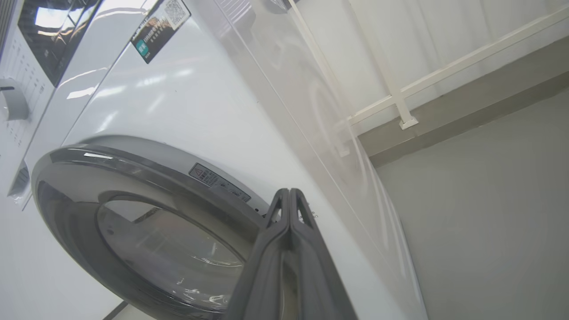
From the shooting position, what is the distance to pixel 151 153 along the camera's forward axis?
182 mm

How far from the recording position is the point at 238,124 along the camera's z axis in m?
0.165

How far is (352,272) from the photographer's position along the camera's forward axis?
0.704 ft

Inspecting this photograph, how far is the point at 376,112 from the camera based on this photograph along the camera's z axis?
0.934 m

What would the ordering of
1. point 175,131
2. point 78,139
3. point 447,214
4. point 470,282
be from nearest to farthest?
1. point 175,131
2. point 78,139
3. point 470,282
4. point 447,214

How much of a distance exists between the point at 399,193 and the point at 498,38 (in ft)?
2.167

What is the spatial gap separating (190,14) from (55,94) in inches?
8.04

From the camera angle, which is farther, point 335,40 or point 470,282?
point 335,40

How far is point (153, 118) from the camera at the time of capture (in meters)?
0.180

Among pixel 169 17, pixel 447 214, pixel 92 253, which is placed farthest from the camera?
pixel 447 214

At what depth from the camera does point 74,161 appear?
19.1 cm

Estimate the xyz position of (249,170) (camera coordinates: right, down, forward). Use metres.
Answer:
(-0.027, 0.009, 0.181)

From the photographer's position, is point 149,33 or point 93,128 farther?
point 93,128

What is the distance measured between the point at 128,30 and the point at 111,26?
0.79 inches

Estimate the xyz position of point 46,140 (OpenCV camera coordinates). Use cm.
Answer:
(-28.7, -2.6, 25.3)

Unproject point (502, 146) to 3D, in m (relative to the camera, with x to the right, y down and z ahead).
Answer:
(0.734, -0.049, 0.691)

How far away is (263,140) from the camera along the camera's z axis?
0.167m

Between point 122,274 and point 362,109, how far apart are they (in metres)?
0.969

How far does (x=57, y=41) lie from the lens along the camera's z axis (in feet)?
0.641

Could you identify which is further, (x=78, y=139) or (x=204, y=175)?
(x=78, y=139)

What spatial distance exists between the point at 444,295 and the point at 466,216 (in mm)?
239

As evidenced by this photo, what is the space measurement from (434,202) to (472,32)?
625mm

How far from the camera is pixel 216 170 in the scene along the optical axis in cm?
18.8
